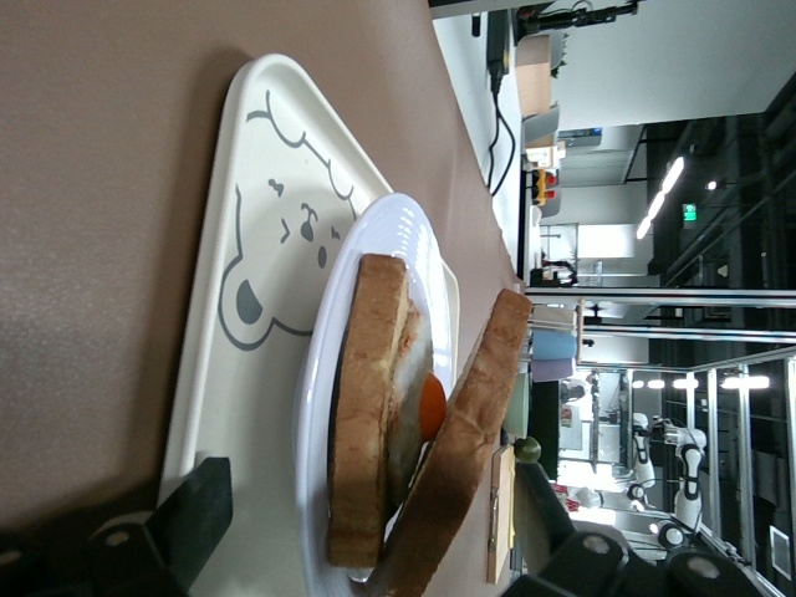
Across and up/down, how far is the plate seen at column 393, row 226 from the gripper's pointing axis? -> right: 0.6 centimetres, up: 9.3 centimetres
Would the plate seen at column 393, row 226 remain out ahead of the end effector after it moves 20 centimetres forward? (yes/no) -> no
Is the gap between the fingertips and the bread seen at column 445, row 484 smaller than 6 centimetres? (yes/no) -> yes
